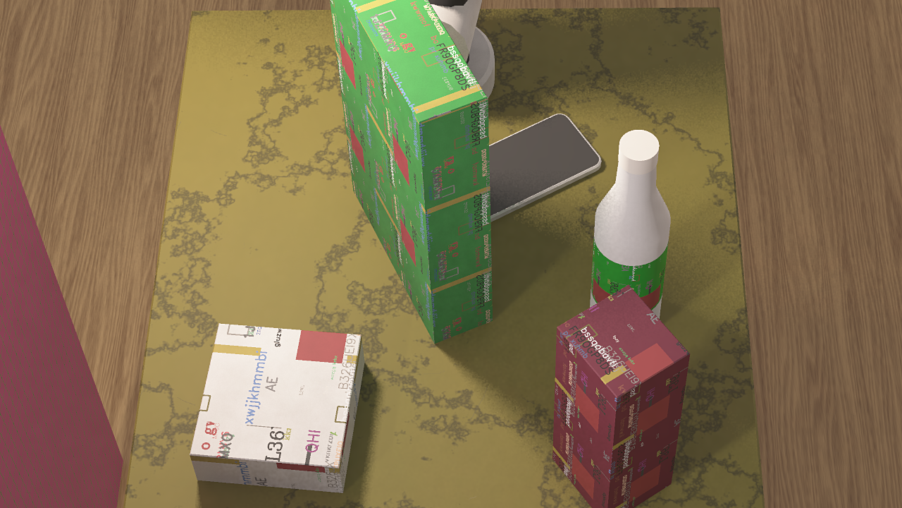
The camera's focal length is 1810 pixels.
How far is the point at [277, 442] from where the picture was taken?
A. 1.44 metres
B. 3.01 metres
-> A
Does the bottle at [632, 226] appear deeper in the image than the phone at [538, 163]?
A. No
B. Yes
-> A
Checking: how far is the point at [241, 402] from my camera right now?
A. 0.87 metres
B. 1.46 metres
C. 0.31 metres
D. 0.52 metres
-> B
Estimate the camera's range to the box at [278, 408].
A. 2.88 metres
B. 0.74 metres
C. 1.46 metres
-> C
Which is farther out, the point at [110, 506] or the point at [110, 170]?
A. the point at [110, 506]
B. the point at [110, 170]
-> B
